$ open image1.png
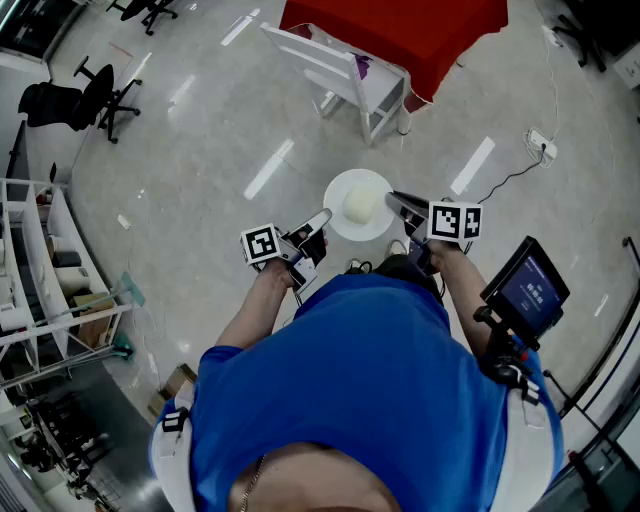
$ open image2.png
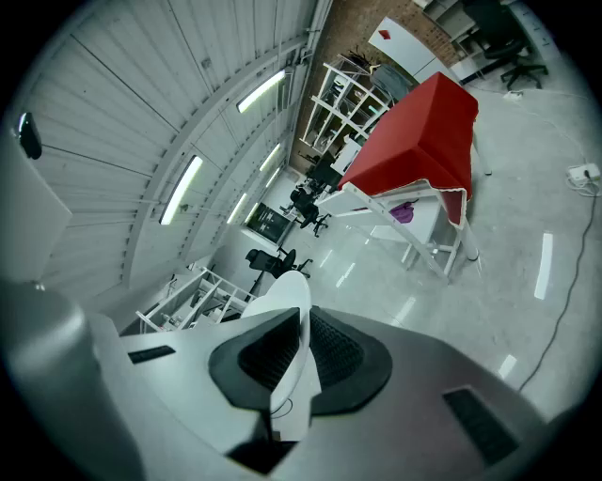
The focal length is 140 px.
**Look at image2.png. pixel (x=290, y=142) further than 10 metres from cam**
no

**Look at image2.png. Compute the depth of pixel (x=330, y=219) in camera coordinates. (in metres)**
3.19 metres

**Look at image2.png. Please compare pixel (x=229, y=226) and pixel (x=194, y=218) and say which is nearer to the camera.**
pixel (x=194, y=218)

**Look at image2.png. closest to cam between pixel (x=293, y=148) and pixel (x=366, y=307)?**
pixel (x=366, y=307)

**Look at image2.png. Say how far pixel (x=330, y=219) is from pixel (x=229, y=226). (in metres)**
4.10 metres

